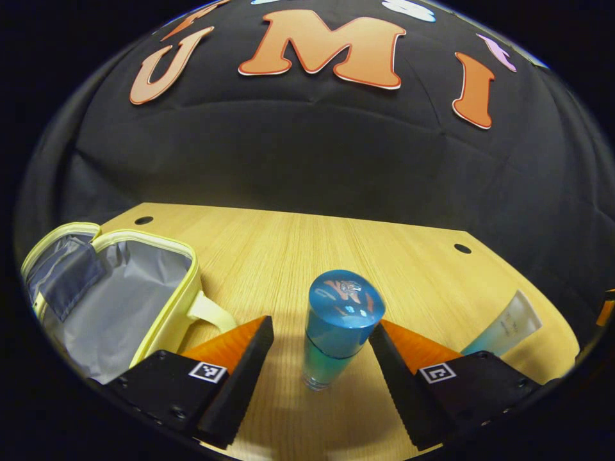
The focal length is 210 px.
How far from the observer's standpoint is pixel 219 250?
14.58 inches

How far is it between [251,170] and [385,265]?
0.409 meters

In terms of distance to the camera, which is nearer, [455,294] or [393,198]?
[455,294]

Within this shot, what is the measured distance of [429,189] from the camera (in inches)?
19.34

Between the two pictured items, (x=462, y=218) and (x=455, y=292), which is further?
(x=462, y=218)

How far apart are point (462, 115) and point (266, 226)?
636 millimetres

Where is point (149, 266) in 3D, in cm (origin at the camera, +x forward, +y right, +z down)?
(25.1, -25.3, 6.3)

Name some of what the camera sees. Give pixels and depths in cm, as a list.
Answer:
- blue rounded cap [335,336]: 8.4 cm

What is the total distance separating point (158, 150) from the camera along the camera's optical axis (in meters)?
0.441

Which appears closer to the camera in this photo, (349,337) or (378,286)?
(349,337)

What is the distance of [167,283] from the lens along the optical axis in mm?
245

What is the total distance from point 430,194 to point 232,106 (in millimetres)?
588

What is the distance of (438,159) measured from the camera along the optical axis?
0.436 m

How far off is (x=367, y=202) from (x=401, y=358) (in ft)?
1.638

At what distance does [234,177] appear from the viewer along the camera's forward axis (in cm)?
51.0

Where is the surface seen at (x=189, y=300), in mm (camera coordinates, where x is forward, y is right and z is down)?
(178, -124, 81)

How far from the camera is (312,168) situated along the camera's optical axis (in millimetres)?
492

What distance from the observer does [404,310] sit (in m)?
0.253
